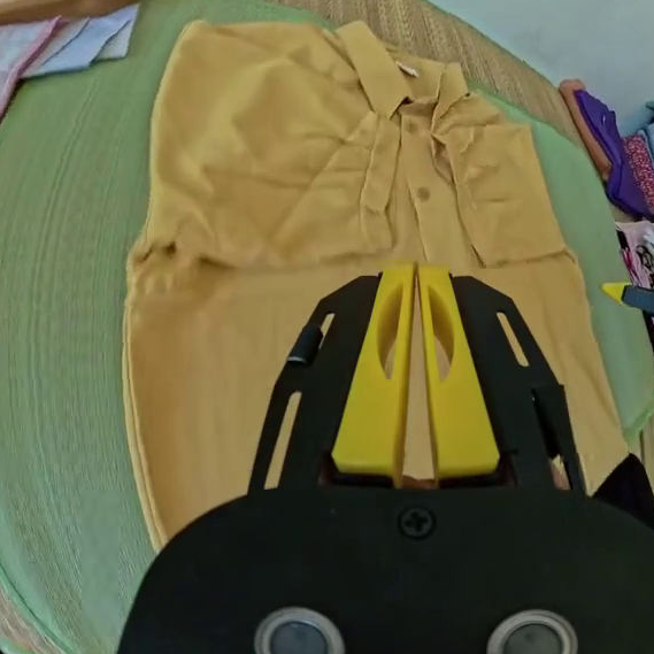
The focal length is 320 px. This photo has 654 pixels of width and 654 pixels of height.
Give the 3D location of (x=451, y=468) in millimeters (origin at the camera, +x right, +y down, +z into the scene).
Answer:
(24, 31, 62)

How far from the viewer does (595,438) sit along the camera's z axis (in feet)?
1.421

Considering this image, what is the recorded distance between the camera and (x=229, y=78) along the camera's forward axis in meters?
0.320

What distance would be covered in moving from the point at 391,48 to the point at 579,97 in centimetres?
91.5

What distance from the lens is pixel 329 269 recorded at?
1.126 feet

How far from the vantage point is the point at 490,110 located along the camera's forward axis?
19.70 inches

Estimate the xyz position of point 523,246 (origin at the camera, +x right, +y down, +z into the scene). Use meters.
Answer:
(0.325, -0.131, 0.456)

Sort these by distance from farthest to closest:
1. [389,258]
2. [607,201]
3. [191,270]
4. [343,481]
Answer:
[607,201] > [389,258] > [191,270] > [343,481]

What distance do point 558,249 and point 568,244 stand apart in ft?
0.334

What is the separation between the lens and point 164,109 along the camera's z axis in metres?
0.291

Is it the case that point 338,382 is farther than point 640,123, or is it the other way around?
point 640,123

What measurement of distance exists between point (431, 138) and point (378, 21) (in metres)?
0.331

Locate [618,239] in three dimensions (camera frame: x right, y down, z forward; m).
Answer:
(0.895, -0.251, 0.690)

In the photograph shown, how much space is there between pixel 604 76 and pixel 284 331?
1.507 m

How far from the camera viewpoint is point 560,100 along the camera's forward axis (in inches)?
30.10

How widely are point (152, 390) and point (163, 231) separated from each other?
0.134m

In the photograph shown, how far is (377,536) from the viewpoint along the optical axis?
51 mm

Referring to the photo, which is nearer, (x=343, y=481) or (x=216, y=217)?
(x=343, y=481)

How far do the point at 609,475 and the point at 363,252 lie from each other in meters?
0.628

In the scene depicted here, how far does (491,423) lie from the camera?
66 mm

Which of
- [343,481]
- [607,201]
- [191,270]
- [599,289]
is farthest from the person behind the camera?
[607,201]

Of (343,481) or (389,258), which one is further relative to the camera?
(389,258)

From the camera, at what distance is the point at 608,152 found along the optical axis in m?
0.678
